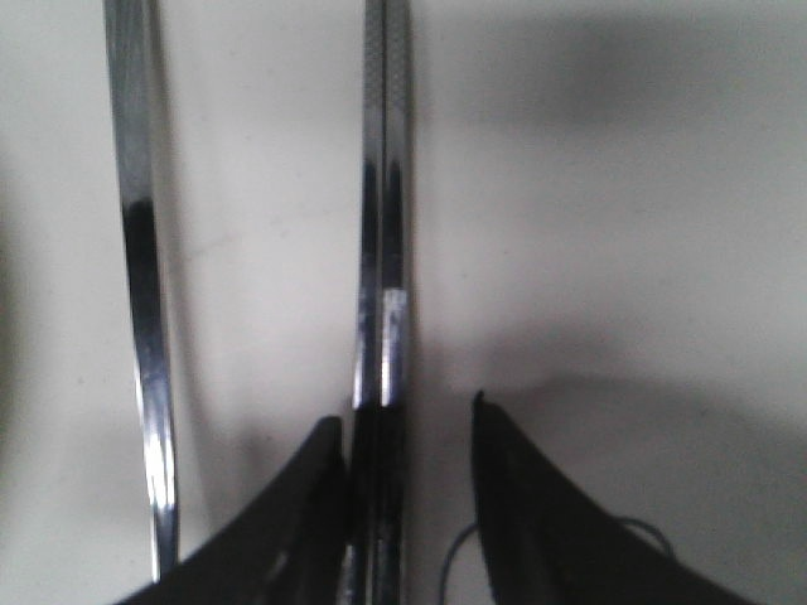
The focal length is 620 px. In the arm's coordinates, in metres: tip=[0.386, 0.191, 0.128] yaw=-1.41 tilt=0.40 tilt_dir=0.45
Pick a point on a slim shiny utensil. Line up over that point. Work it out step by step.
Slim shiny utensil: pixel (373, 566)
Where the gripper would land: (421, 445)
Gap right in the picture ≈ -0.010 m
Gap up in the picture ≈ -0.024 m
Picture right, in the arm's axes = (cos(yaw), sin(yaw)) = (cos(-1.41), sin(-1.41)) = (0.160, -0.987)
Picture up, in the arm's axes = (-sin(yaw), cos(yaw)) = (0.987, 0.160)
Move = gap right × picture right + gap up × picture up = -0.010 × (0.160, -0.987) + (-0.024) × (0.987, 0.160) = (-0.025, 0.006) m
Goal = tip + move = (0.386, 0.191) + (-0.025, 0.006) = (0.361, 0.197) m
Distance to move = √((-0.025)² + 0.006²) = 0.026 m
Lined up already (within 0.02 m)? 0.026 ≥ 0.02, so no
